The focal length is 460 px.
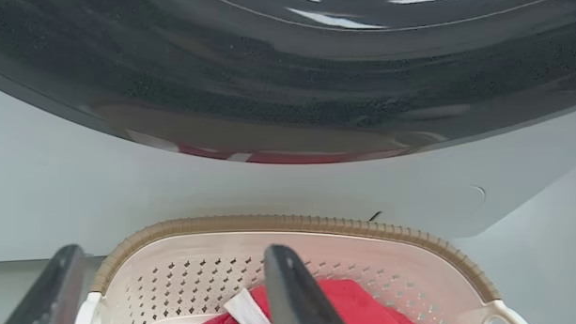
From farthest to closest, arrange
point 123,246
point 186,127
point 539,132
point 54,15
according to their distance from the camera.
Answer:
1. point 539,132
2. point 123,246
3. point 186,127
4. point 54,15

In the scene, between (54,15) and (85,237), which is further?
(85,237)

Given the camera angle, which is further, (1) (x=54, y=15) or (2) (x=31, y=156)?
(2) (x=31, y=156)

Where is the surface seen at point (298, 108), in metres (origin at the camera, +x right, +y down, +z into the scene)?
(0.004, -0.026, 0.248)

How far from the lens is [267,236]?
1.126ft

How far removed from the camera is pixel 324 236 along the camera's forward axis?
1.163ft

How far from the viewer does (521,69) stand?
0.889 ft

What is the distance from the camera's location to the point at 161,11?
0.197 metres

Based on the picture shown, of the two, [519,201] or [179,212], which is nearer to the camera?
[179,212]

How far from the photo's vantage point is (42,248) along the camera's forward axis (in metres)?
0.371

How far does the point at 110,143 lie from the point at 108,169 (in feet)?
0.097

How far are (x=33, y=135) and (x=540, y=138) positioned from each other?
36.5cm

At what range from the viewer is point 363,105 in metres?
0.258

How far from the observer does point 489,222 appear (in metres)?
0.536

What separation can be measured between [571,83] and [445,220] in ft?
0.789

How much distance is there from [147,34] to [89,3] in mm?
27

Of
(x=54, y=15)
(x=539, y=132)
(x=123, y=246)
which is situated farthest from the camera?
(x=539, y=132)

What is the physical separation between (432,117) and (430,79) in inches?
0.93

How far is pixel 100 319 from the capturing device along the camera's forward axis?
28.0 cm

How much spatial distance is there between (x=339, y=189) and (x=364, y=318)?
0.105m

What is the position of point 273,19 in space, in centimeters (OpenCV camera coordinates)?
(-0.7, -6.1, 21.7)

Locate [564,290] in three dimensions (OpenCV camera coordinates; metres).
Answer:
(0.329, 0.159, 0.622)

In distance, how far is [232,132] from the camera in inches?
9.71
